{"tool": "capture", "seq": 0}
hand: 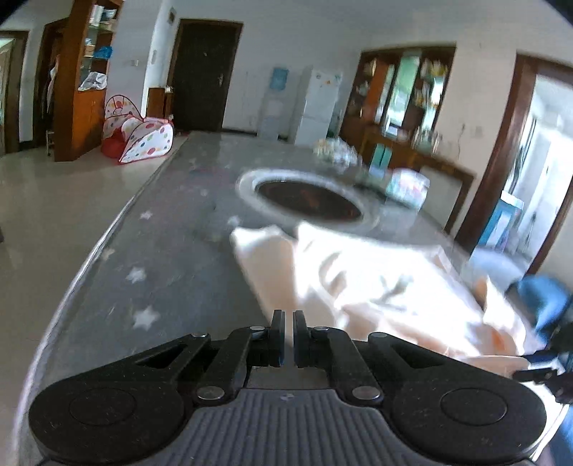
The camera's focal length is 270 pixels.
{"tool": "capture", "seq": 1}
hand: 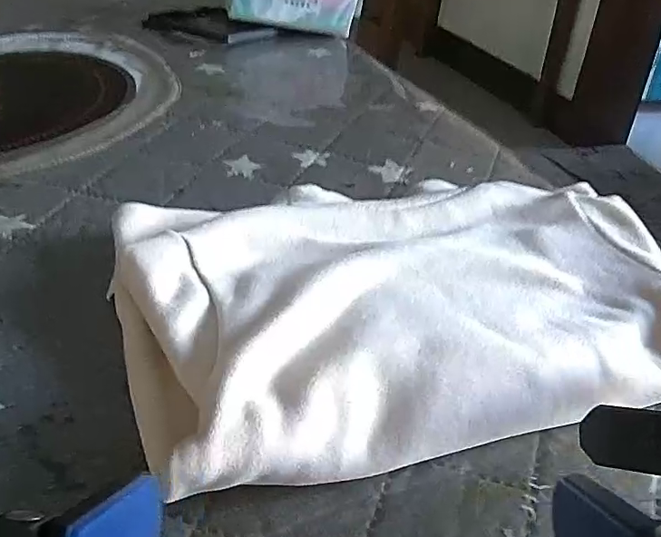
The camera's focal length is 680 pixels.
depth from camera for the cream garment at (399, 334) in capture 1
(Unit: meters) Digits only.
0.25

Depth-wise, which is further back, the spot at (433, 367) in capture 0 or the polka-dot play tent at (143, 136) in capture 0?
polka-dot play tent at (143, 136) in capture 0

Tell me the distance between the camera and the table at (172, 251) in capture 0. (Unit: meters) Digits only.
0.31

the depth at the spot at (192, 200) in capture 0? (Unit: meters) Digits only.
0.44

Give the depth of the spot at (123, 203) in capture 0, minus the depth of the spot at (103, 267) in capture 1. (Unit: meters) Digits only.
1.38

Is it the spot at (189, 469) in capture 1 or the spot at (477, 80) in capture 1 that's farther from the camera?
spot at (477, 80) in capture 1

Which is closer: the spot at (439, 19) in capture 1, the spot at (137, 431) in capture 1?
spot at (137, 431) in capture 1

